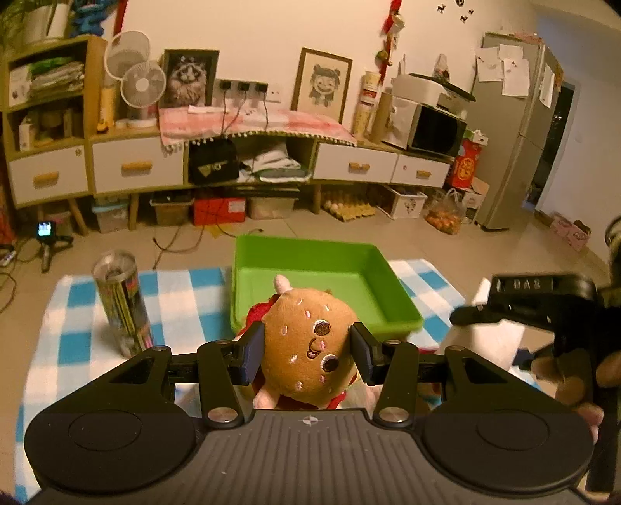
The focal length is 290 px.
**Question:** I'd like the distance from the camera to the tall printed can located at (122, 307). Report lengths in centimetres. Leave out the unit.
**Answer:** 25.1

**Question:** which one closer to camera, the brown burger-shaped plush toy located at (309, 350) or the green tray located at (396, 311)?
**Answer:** brown burger-shaped plush toy

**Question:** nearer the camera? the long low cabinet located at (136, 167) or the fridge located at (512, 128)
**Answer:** long low cabinet

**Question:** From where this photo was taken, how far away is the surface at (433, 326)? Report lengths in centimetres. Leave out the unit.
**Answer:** 44.8

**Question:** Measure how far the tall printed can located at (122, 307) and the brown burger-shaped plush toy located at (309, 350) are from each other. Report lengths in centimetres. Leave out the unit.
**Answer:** 22.6

